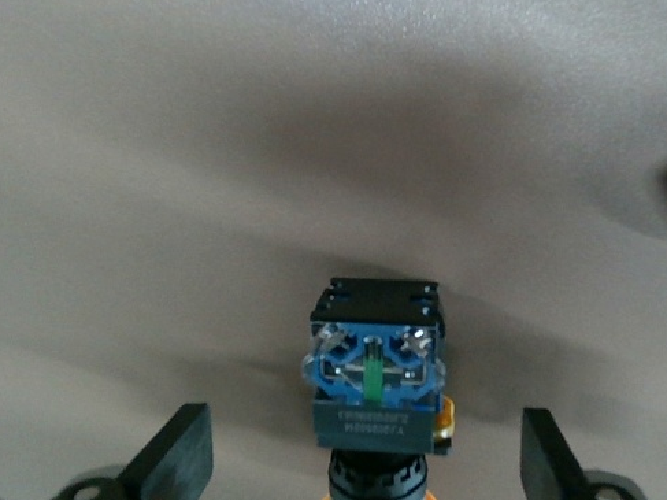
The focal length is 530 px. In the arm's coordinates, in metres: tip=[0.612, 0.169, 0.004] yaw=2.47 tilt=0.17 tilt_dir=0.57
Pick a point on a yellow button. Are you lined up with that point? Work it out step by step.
Yellow button: pixel (377, 443)
Where the gripper would land: (371, 419)
Offset right in the image ≈ 0.004 m
Offset up in the image ≈ 0.008 m (measured in the arm's xy plane; from this camera angle, the point appears below the landing spot)
Image right, in the arm's axes = (cos(yaw), sin(yaw)) = (cos(2.47), sin(2.47)) = (-0.783, 0.622)
Image up, in the arm's axes = (-sin(yaw), cos(yaw)) = (-0.622, -0.783)
Move = offset right × image right + offset up × image up = 0.004 × (-0.783, 0.622) + 0.008 × (-0.622, -0.783) = (-0.008, -0.004) m
Goal = tip + move = (0.612, 0.169) + (-0.008, -0.004) = (0.604, 0.165) m
Distance to move = √((-0.008)² + (-0.004)²) = 0.009 m
Lined up (within 0.02 m)? 0.009 < 0.02, so yes
